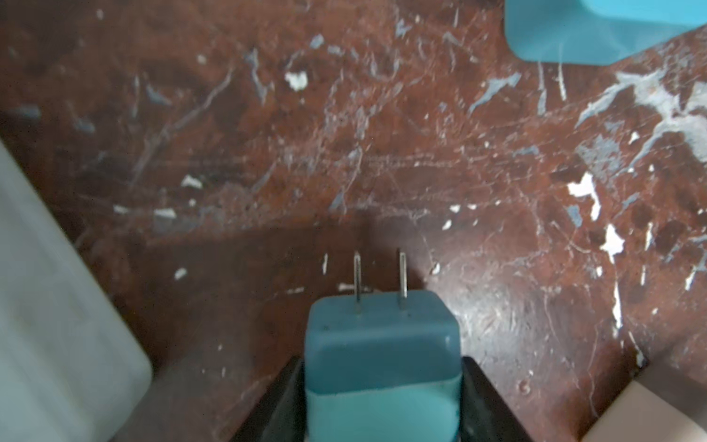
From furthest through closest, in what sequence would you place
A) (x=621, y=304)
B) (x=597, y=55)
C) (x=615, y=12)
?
(x=621, y=304) → (x=597, y=55) → (x=615, y=12)

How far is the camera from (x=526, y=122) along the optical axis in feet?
0.34

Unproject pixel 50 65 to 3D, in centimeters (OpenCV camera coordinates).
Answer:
(-8.2, -4.0, 9.1)

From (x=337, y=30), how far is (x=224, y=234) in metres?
0.07

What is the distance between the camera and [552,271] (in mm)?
113

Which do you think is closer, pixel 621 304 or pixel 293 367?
pixel 293 367

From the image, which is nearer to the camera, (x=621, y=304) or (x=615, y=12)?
(x=615, y=12)

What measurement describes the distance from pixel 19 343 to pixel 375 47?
10.8 cm

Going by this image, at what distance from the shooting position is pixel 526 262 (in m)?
0.11

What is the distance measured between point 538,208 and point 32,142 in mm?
156

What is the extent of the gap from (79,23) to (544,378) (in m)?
0.18

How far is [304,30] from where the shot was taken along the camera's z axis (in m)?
0.10

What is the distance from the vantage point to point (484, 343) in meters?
0.11

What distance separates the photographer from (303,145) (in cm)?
10.0

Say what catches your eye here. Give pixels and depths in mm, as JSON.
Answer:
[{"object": "teal plug", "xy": [381, 354], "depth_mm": 79}]

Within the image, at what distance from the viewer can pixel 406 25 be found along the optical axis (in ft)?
0.32

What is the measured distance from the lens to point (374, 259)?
0.349ft

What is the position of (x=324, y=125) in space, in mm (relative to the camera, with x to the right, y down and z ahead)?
(-9, -29, 99)
